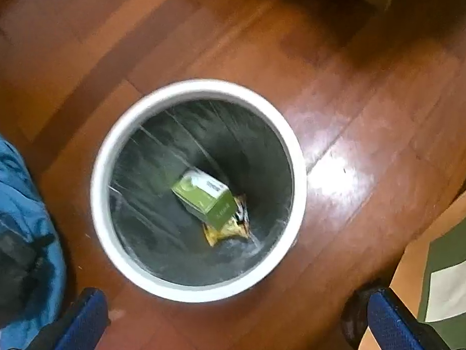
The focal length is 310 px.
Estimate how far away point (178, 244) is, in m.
0.483
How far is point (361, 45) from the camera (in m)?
0.622
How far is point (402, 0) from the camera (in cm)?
62.5
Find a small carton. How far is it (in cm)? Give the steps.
Location: (208, 198)
Edges: (182, 176), (229, 218)
Size in pixels = √((229 − 182)² + (218 − 176)²) = 63 px
Real size ≈ 10.9 cm
Depth = focal length × real size ÷ size in pixels = 310 × 10.9 ÷ 63 = 53.6 cm
